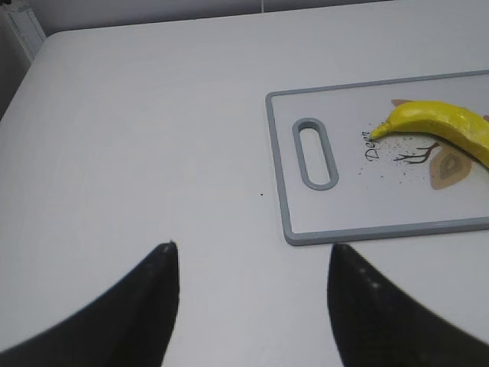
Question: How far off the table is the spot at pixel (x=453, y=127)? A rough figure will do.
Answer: 3 cm.

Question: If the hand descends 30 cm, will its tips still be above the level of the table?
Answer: No.

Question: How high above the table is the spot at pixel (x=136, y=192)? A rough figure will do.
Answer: 0 cm.

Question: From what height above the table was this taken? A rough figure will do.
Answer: 34 cm.

